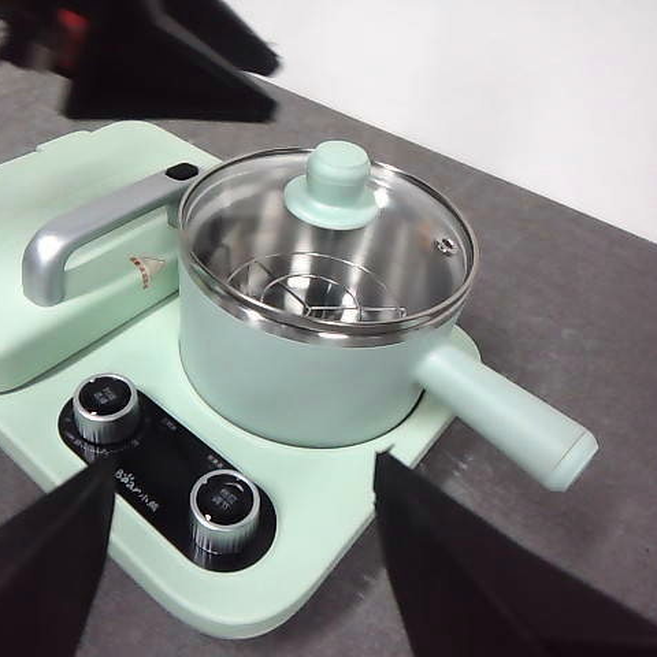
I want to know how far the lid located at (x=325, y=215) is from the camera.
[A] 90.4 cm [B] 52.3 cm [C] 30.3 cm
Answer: C
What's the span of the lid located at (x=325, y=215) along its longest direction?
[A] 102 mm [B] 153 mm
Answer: B
